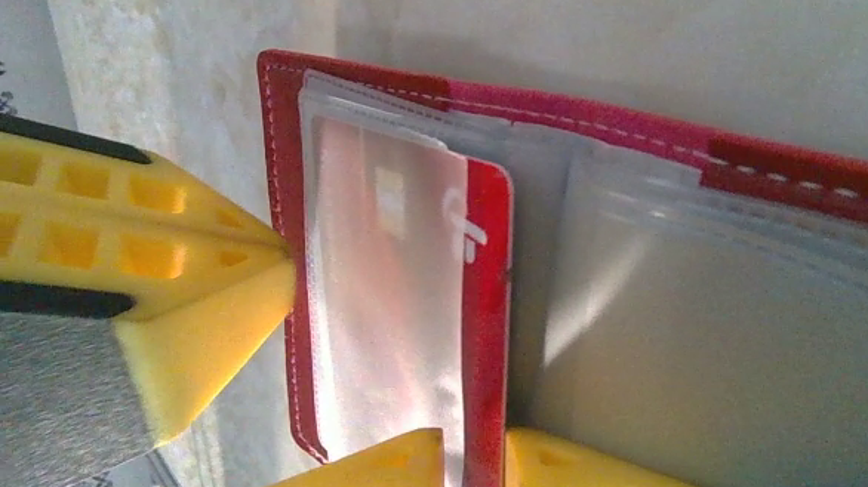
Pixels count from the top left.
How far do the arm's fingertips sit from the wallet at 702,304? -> approx. 1.8 in
